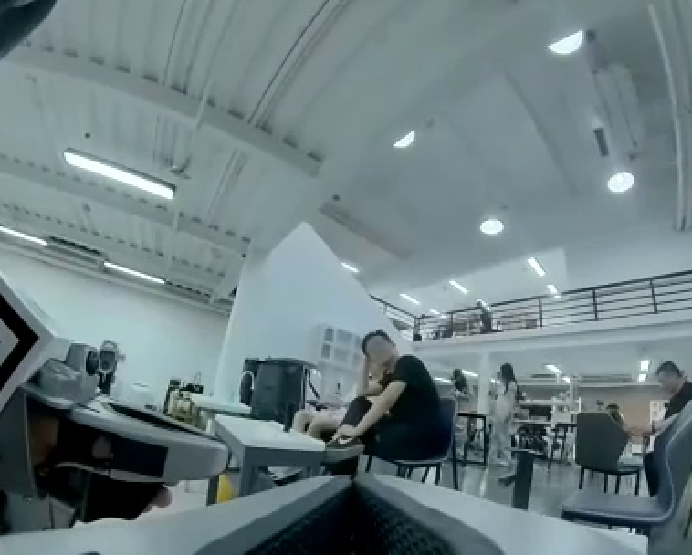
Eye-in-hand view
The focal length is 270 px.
What is the distance between the camera and the point at 238,333?
It's about 3.17 m away.
Give an estimate of the distance between the point at 603,453 and the point at 329,92.
They're about 3.04 m apart.
Quick check: how far is the point at 311,524 from the point at 249,395?
It comes to 3.12 m.
Tell me the distance from the viewpoint to the point at 329,92.
Depth: 1.80 m.
which is deeper the point at 249,395 or the point at 311,524
The point at 249,395 is further away.
What is the depth value of the point at 176,492?
About 1.59 m from the camera.
What distance is there between the point at 176,492 and the point at 349,95?
Around 3.25 m, point to point.
